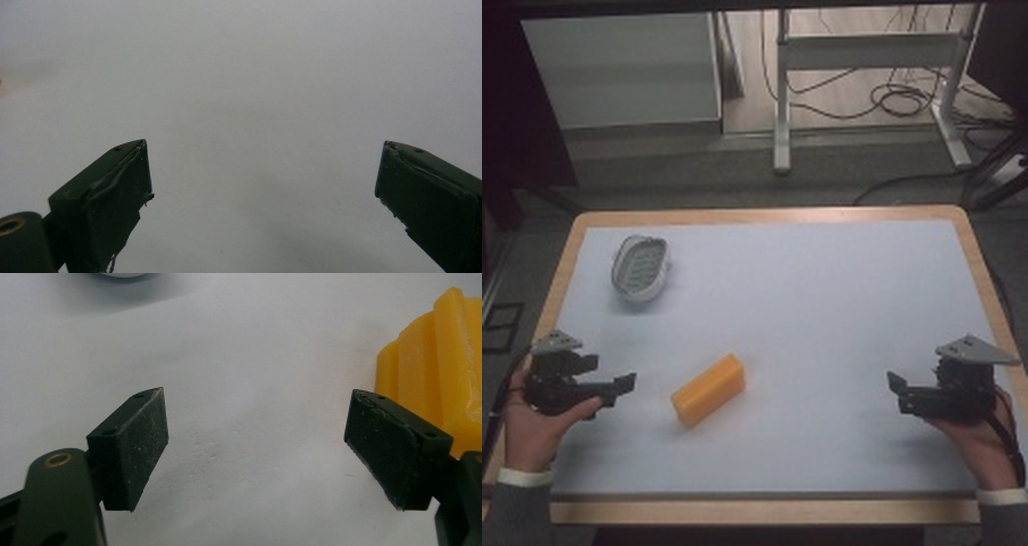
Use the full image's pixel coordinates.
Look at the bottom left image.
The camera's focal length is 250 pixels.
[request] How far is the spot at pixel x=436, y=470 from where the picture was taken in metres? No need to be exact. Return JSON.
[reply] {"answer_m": 0.07}
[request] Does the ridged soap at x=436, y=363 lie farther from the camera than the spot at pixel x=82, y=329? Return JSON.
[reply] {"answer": false}
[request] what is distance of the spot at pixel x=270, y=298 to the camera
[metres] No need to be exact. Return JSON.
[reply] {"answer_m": 0.22}
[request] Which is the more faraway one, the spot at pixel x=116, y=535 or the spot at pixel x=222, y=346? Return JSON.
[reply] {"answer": "spot at pixel x=222, y=346"}
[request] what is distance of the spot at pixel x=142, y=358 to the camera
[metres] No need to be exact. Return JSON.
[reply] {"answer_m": 0.17}
